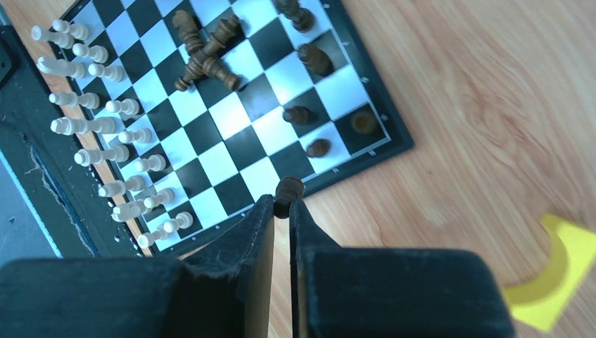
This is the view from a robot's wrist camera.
- What's the depth of the spot at <86, 61> in this frame (cm)?
- 30.8 cm
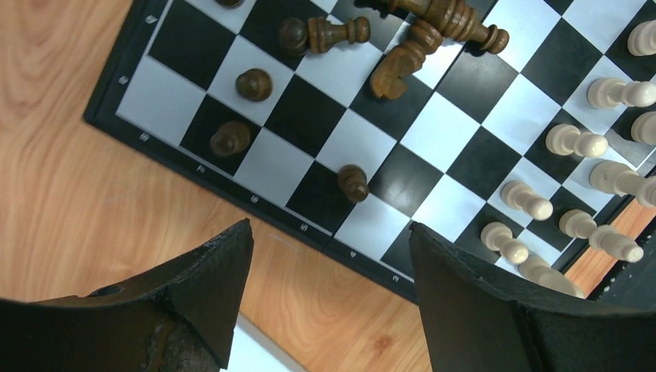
- What's the depth of the spot at <335, 28> in this frame (cm)?
- 14.9 cm
